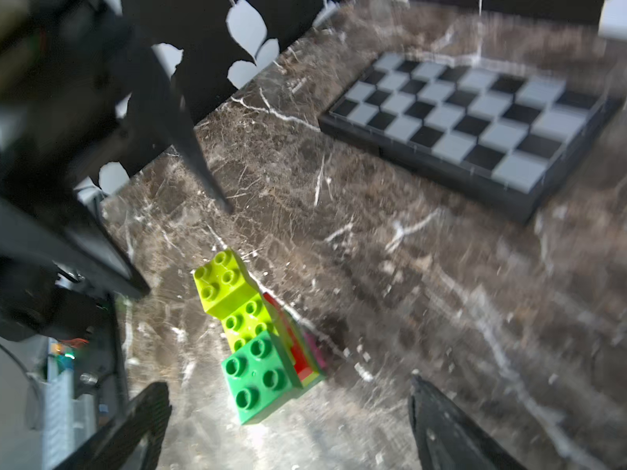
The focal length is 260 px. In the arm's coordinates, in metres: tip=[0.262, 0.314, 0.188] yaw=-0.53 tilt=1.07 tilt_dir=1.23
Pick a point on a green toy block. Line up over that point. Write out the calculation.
Green toy block: pixel (257, 369)
Where the gripper would land: (354, 411)
Error right in the image ≈ -0.029 m
Error up in the image ≈ 0.013 m
Image right, in the arm's axes = (cos(yaw), sin(yaw)) = (cos(-0.53), sin(-0.53)) = (0.863, -0.506)
Image up, in the arm's axes = (-sin(yaw), cos(yaw)) = (0.506, 0.863)
Move = error right × image right + error up × image up = -0.029 × (0.863, -0.506) + 0.013 × (0.506, 0.863) = (-0.018, 0.026) m
New position = tip + move = (0.262, 0.314) + (-0.018, 0.026) = (0.244, 0.340) m
Length of the move = √((-0.018)² + 0.026²) = 0.032 m
Lined up to begin with (within 0.02 m)? 0.032 ≥ 0.02, so no
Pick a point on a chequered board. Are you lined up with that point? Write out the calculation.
Chequered board: pixel (498, 124)
Where the gripper would land: (354, 411)
Error right in the image ≈ 0.188 m
Error up in the image ≈ 0.241 m
Image right, in the arm's axes = (cos(yaw), sin(yaw)) = (cos(-0.53), sin(-0.53)) = (0.863, -0.506)
Image up, in the arm's axes = (-sin(yaw), cos(yaw)) = (0.506, 0.863)
Move = error right × image right + error up × image up = 0.188 × (0.863, -0.506) + 0.241 × (0.506, 0.863) = (0.284, 0.113) m
New position = tip + move = (0.262, 0.314) + (0.284, 0.113) = (0.546, 0.427) m
Length of the move = √(0.284² + 0.113²) = 0.306 m
Lined up (within 0.02 m)? 0.306 ≥ 0.02, so no
